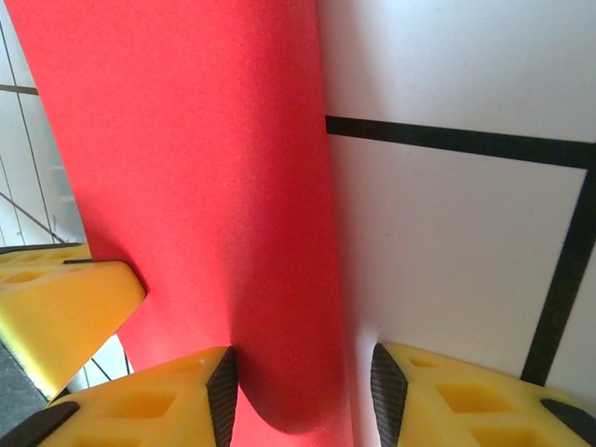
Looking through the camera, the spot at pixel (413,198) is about 0.076 m away.
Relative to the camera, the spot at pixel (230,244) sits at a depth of 0.087 m.
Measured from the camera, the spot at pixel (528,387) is 0.067 m away.
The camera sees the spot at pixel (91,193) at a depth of 0.116 m.
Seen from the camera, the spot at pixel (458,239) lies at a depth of 0.072 m.
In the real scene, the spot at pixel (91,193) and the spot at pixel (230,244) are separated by 0.059 m, point to point.
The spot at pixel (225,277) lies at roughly 0.092 m from the camera.
